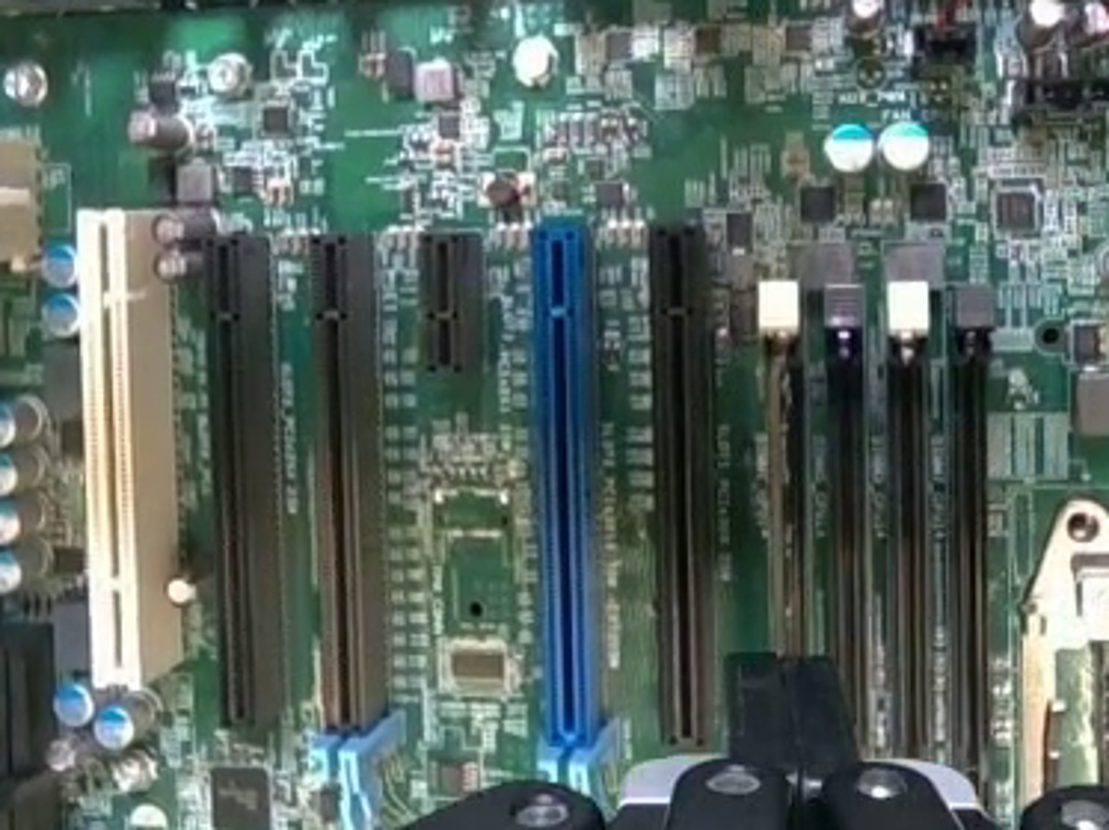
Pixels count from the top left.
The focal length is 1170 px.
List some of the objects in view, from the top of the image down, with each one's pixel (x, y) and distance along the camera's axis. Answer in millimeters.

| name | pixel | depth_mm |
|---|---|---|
| silver cylindrical capacitor | [146, 128] | 208 |
| black expansion slot | [342, 271] | 206 |
| black expansion slot | [680, 289] | 199 |
| black expansion slot | [241, 327] | 210 |
| white expansion slot | [128, 345] | 207 |
| black memory slot | [843, 348] | 191 |
| blue expansion slot | [564, 351] | 202 |
| black memory slot | [914, 615] | 201 |
| black memory slot | [971, 712] | 201 |

